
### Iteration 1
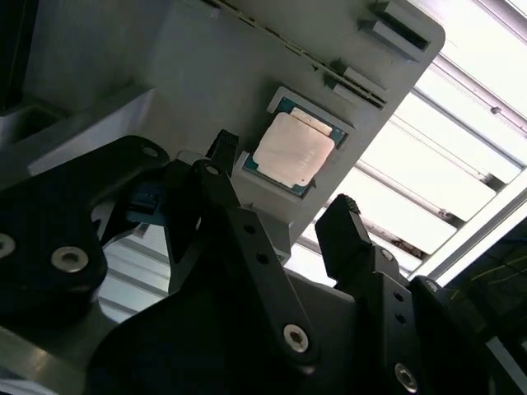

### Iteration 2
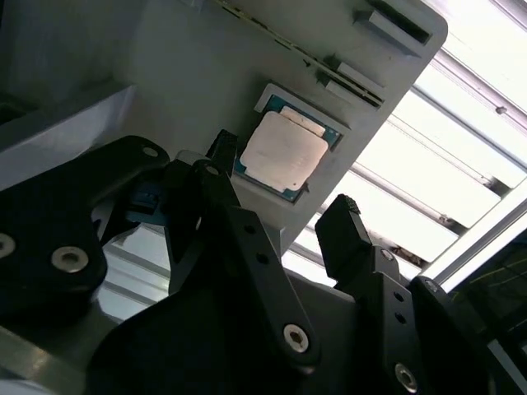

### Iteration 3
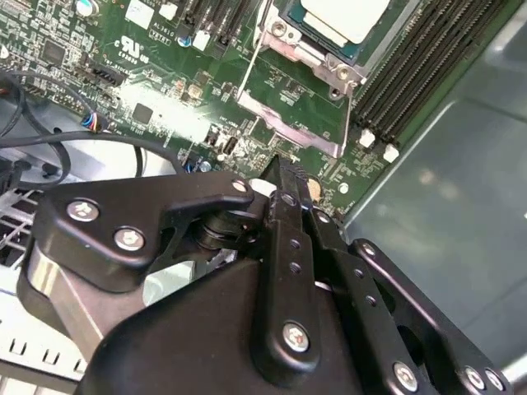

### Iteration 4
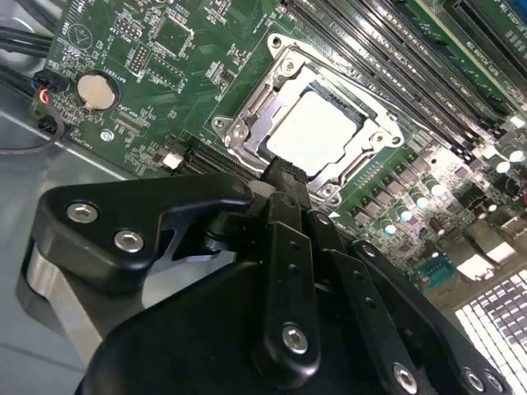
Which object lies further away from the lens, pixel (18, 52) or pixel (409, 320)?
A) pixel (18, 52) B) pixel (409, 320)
A) pixel (18, 52)
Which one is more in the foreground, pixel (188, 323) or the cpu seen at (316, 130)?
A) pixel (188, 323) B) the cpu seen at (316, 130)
A) pixel (188, 323)
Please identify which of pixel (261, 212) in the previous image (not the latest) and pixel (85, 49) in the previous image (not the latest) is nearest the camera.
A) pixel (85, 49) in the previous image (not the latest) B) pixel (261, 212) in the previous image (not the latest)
B) pixel (261, 212) in the previous image (not the latest)
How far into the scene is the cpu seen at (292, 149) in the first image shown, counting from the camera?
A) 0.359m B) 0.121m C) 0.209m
C) 0.209m
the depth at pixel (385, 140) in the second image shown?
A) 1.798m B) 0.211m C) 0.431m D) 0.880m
B) 0.211m
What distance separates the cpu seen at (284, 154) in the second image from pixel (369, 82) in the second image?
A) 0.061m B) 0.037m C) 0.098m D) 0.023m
A) 0.061m
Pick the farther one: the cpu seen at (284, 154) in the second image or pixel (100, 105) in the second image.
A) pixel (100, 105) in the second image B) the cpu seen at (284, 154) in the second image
B) the cpu seen at (284, 154) in the second image
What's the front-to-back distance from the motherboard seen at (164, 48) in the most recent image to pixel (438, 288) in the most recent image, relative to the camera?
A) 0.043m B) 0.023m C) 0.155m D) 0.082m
D) 0.082m
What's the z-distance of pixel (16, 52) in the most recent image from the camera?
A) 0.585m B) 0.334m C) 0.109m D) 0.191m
D) 0.191m
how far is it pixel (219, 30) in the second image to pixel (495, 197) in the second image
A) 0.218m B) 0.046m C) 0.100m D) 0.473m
A) 0.218m
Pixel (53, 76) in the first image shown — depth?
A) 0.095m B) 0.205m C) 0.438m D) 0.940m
B) 0.205m
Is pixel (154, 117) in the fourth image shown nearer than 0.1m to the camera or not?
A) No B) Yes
A) No
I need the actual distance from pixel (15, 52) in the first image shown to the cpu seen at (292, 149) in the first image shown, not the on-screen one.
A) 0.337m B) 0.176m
B) 0.176m
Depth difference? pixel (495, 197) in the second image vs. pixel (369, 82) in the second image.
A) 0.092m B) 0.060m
B) 0.060m
